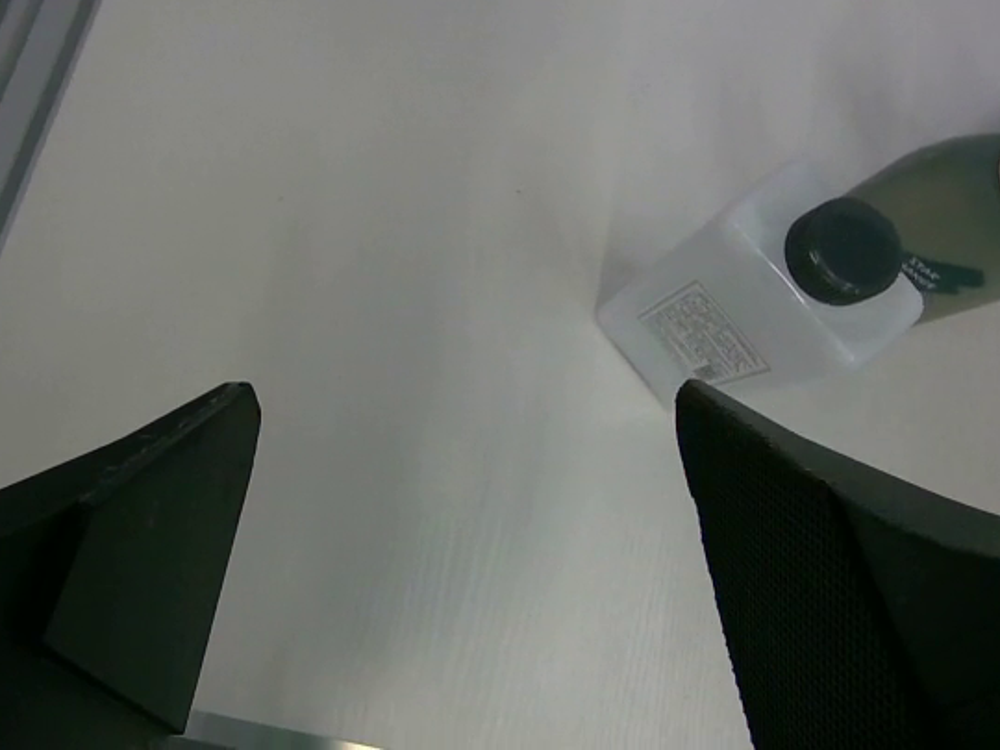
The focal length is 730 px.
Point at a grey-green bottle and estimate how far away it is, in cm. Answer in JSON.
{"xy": [958, 199], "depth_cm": 30.6}
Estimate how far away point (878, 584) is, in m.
0.075
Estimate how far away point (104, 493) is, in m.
0.090
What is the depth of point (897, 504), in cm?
8.3
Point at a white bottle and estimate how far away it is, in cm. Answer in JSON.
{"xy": [786, 295], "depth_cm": 25.0}
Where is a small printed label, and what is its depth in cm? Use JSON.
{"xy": [687, 323], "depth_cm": 31.5}
